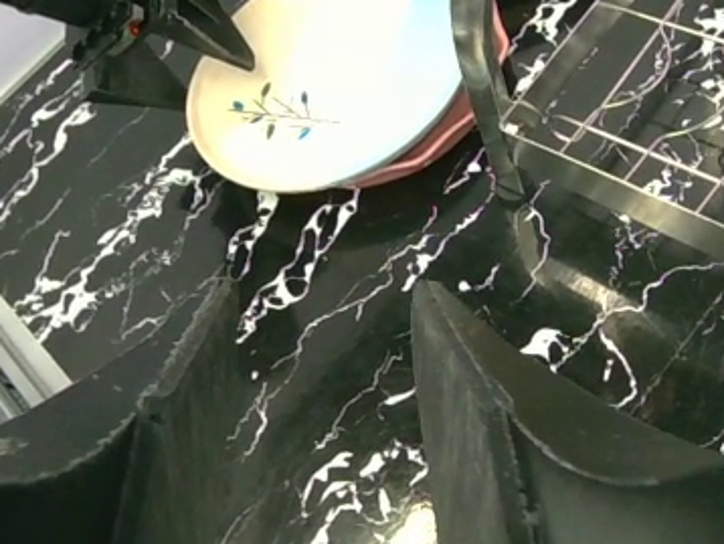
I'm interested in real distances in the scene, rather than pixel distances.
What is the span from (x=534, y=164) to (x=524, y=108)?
31 mm

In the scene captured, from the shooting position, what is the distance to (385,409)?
1.436ft

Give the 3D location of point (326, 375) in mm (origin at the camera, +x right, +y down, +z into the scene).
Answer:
(-21, 58, 459)

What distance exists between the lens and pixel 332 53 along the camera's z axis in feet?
1.760

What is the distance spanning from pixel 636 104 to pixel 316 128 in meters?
0.198

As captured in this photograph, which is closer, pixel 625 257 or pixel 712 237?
pixel 712 237

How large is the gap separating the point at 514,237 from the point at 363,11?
0.204m

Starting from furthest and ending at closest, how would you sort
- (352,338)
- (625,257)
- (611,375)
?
(352,338), (625,257), (611,375)

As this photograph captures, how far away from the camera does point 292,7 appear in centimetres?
57.3

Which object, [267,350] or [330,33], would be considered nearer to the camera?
[267,350]

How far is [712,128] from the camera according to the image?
0.454 meters

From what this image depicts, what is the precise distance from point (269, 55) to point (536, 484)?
52.9 centimetres

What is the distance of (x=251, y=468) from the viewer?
0.446m

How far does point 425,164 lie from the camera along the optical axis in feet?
1.604

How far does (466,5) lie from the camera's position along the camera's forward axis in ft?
1.139

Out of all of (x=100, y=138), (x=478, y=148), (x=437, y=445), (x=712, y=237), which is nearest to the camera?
(x=437, y=445)

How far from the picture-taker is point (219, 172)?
51.1cm

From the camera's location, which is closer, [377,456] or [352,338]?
[377,456]

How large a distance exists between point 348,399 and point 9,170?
0.383 m

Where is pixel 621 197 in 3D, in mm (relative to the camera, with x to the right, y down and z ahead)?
(124, -36, 381)

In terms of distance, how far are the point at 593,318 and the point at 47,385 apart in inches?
13.65

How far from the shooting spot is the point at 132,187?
588 millimetres

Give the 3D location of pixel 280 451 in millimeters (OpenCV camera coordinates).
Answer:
(-45, 98, 445)
